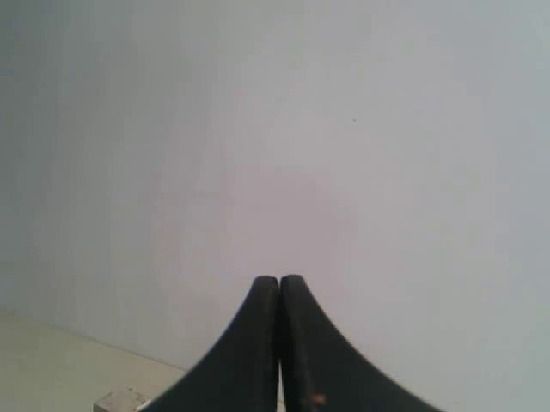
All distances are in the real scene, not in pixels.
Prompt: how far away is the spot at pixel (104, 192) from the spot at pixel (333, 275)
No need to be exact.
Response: 20 in

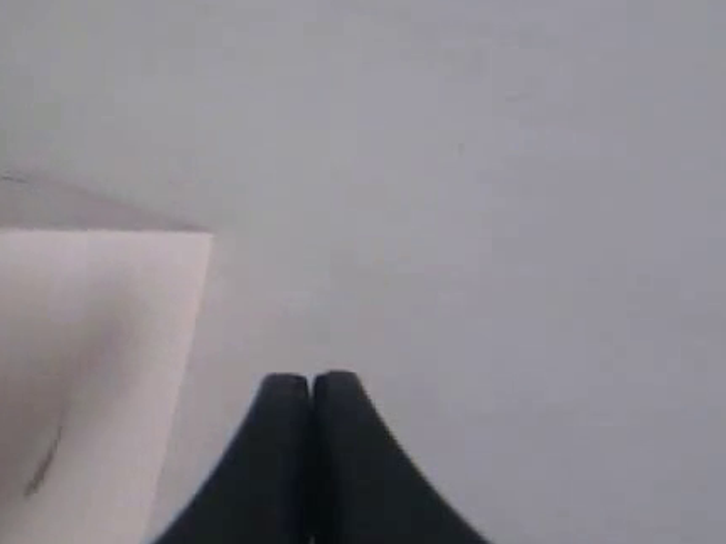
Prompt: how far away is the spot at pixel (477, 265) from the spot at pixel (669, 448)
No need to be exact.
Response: 2 in

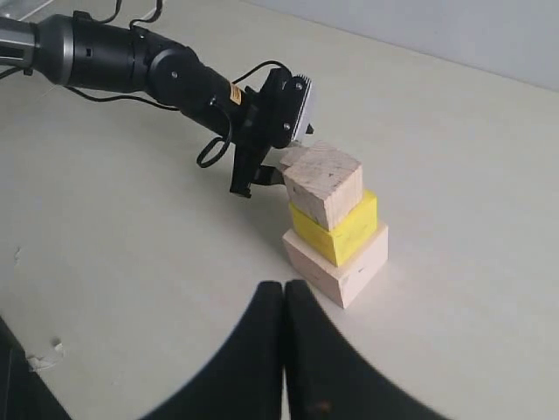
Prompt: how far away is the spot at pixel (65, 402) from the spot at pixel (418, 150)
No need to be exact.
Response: 21 in

